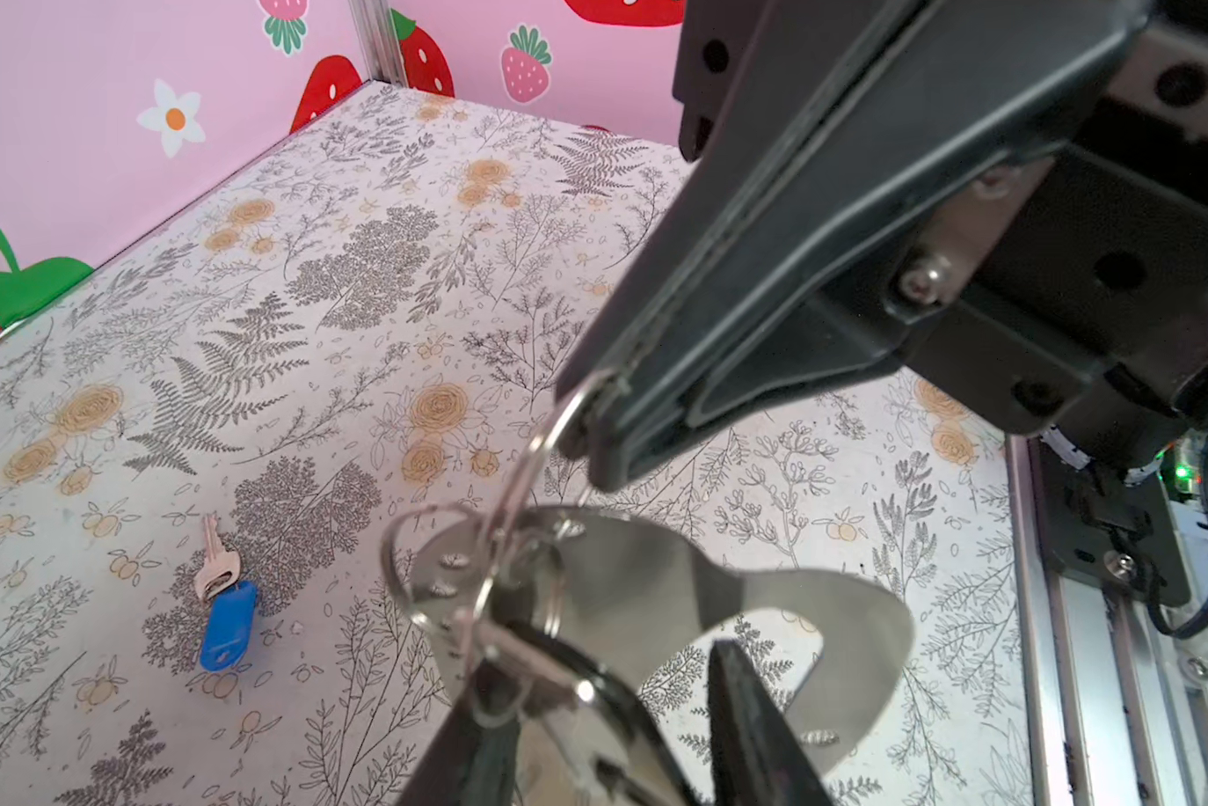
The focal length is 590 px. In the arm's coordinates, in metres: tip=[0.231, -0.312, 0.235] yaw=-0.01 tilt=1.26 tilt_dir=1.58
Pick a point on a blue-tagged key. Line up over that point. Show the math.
Blue-tagged key: pixel (226, 620)
Spot straight below the gripper: (611, 675)
Offset right in the image ≈ -0.208 m
Offset up in the image ≈ 0.092 m
Image right, in the arm's axes = (cos(yaw), sin(yaw)) = (cos(-0.01), sin(-0.01)) = (1.000, -0.010)
Image up, in the arm's axes = (-sin(yaw), cos(yaw)) = (0.010, 1.000)
Move = offset right · image right + offset up · image up = -0.208 · (1.000, -0.010) + 0.092 · (0.010, 1.000) = (-0.207, 0.094) m
New position = tip + move = (0.231, -0.312) + (-0.207, 0.094) = (0.024, -0.218) m
Length of the move = √((-0.207)² + 0.094²) = 0.227 m
Lined up before the move (within 0.02 m)? 0.227 ≥ 0.02, so no
